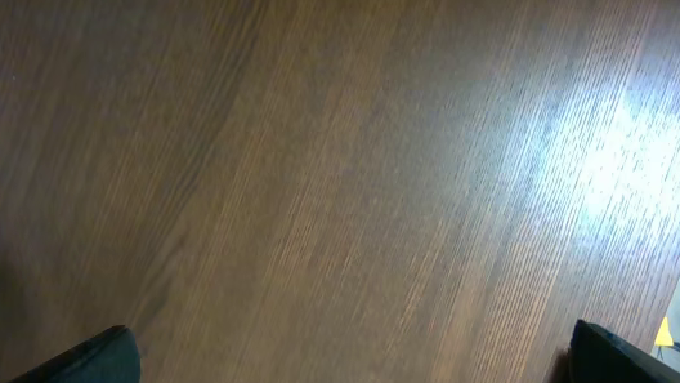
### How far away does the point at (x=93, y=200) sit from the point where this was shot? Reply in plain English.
Approximately 33.3 cm.

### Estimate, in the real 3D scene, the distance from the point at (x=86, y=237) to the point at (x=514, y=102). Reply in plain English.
I'd say 35.9 cm.

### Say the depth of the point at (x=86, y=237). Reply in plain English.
Roughly 33.3 cm.

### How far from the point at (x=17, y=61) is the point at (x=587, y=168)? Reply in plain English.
Just about 46.6 cm.

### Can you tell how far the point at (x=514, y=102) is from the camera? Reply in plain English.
Around 33.2 cm.

